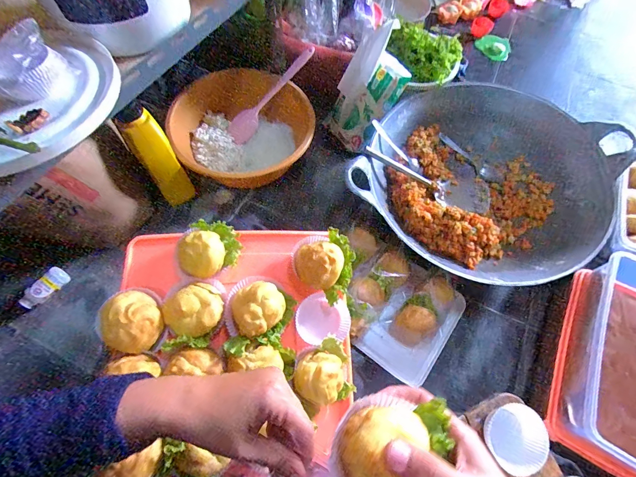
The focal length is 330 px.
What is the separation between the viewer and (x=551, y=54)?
3.116ft

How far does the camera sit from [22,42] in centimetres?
35.8

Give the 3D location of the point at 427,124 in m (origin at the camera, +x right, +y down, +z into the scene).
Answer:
(0.238, -0.249, 0.716)

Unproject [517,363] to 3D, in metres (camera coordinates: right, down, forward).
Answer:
(0.349, 0.218, 0.577)

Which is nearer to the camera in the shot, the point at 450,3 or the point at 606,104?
the point at 606,104

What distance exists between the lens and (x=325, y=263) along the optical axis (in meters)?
0.423

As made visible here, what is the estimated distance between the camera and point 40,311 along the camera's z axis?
1.919ft

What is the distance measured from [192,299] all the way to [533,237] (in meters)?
0.612

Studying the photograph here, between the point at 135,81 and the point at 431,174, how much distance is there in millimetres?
554

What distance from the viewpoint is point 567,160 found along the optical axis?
647 millimetres

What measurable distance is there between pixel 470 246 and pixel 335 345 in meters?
0.329

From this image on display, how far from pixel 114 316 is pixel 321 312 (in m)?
0.252

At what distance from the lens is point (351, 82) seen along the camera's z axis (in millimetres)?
620

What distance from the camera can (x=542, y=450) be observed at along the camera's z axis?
1.183 feet

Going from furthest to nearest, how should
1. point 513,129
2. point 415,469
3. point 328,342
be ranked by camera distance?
1. point 513,129
2. point 328,342
3. point 415,469

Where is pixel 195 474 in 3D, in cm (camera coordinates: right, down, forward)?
(-12.8, 24.7, 34.4)

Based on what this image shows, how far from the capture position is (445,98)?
0.737m

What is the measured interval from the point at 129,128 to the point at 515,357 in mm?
766

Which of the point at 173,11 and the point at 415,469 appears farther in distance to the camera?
the point at 173,11

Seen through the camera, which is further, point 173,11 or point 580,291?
point 580,291

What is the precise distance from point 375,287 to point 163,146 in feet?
1.442

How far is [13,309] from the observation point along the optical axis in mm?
554

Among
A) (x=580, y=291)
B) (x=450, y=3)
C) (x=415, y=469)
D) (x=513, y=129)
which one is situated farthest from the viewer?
(x=450, y=3)
